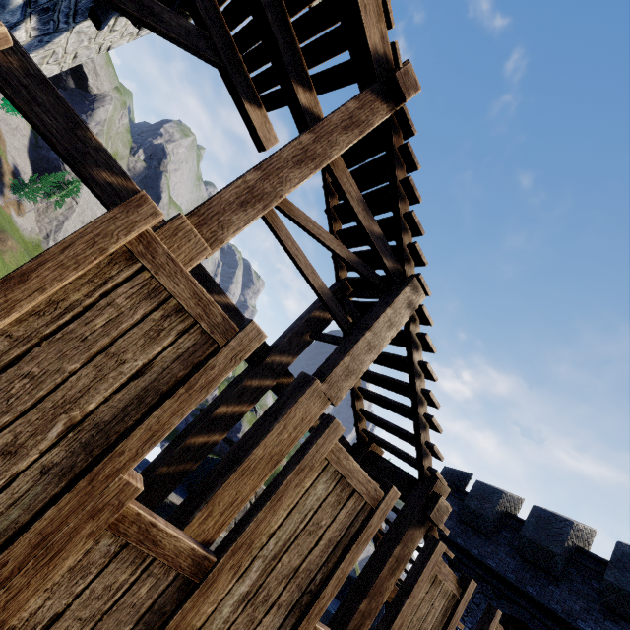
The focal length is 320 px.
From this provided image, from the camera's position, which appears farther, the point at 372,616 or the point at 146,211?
the point at 372,616

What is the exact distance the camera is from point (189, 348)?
190 centimetres

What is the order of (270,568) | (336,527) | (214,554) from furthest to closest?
(336,527)
(270,568)
(214,554)

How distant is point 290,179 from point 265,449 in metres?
2.56

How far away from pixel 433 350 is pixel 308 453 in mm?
2429

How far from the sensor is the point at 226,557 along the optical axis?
6.86ft

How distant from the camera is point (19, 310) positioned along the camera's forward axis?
145cm

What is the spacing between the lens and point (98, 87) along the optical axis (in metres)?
70.2

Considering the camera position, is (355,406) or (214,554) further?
(355,406)

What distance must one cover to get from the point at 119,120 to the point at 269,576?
327 ft

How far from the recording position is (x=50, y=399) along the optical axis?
5.15 ft

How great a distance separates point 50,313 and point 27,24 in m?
4.97

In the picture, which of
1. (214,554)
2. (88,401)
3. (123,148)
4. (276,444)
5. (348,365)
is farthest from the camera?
(123,148)

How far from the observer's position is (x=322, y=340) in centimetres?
450

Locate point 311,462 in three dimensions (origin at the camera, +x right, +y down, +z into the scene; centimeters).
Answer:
(-3, 112, 239)

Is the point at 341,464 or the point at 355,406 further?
the point at 355,406

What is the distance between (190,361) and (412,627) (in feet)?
11.9

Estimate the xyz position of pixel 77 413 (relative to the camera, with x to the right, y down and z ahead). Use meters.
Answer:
(-1.23, 0.51, 1.63)

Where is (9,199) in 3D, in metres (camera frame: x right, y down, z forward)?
(-49.97, -18.91, 51.50)

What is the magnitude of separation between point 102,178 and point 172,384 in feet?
8.74

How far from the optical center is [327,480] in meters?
2.54

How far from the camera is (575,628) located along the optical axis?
29.6 feet

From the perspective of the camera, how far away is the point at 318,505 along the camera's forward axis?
2.51 m
